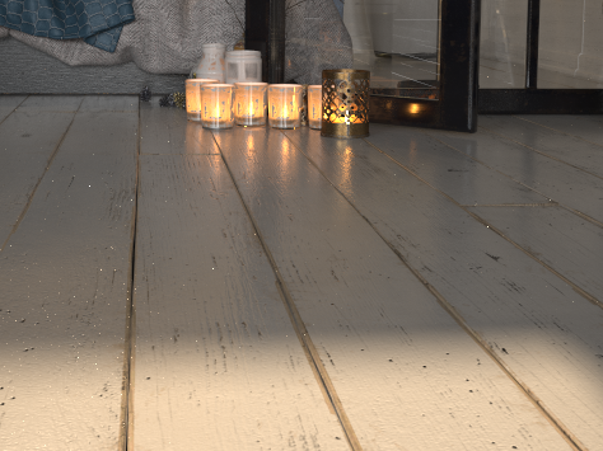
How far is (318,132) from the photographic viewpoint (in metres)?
2.47

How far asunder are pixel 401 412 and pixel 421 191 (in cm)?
94

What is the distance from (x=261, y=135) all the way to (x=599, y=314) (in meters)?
1.37

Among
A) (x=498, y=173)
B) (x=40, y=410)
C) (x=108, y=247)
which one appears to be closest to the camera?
(x=40, y=410)

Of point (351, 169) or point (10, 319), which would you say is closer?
point (10, 319)

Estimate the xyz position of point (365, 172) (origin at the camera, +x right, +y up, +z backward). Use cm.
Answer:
(11, 9, -196)

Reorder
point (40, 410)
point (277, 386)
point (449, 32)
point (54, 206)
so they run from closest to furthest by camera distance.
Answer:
point (40, 410), point (277, 386), point (54, 206), point (449, 32)

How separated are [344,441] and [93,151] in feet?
4.68

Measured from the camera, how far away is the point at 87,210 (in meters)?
1.60

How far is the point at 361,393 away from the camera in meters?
0.91

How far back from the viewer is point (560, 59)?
2872 millimetres

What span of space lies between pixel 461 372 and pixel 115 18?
2245 mm

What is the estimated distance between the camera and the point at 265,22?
2712 millimetres

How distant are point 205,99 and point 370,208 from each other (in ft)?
3.04

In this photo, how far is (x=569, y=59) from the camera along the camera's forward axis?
9.43ft

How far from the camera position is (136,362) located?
0.97 metres

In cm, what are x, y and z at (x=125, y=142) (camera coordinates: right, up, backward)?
(-36, 17, -228)

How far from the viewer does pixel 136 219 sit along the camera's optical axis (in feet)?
5.09

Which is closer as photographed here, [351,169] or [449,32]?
[351,169]

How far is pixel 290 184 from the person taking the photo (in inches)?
71.5

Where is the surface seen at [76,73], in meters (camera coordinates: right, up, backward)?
(-0.64, 0.44, -3.20)

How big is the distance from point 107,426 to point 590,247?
0.78 meters

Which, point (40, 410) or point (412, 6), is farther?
point (412, 6)
